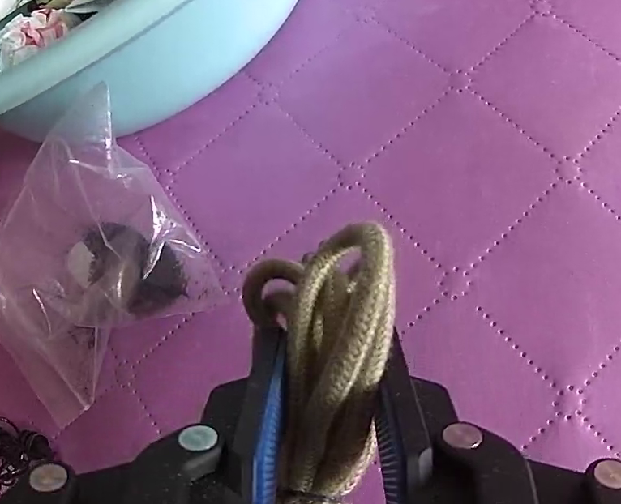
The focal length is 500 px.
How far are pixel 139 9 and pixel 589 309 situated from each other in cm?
17.0

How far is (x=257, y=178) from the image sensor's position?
0.659 feet

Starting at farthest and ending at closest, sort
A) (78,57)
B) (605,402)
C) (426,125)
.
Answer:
(426,125), (605,402), (78,57)

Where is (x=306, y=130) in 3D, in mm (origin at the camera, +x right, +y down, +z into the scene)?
(-2, -50, 202)

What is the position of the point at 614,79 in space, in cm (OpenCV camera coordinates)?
(12.8, -7.1, 17.2)

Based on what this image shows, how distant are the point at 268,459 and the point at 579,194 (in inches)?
5.71

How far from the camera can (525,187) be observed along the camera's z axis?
171 mm

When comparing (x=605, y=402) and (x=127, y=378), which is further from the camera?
(x=127, y=378)

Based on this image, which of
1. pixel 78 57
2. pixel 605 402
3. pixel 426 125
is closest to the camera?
pixel 78 57

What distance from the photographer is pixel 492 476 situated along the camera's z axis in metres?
0.070

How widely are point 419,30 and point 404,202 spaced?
0.276 ft

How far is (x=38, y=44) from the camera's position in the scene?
0.652 ft

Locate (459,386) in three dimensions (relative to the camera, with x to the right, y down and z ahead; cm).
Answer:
(4.9, 4.6, 15.8)

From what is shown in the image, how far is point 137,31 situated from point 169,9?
0.010 meters

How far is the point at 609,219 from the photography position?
0.521ft

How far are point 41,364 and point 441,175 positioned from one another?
185 millimetres

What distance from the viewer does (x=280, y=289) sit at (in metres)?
0.135

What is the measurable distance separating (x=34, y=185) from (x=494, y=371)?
0.179 metres

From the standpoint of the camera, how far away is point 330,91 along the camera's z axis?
0.205 meters

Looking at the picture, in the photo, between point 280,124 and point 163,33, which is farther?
point 280,124

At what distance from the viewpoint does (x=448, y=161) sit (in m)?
0.182

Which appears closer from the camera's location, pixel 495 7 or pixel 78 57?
pixel 78 57

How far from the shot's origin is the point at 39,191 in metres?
0.166
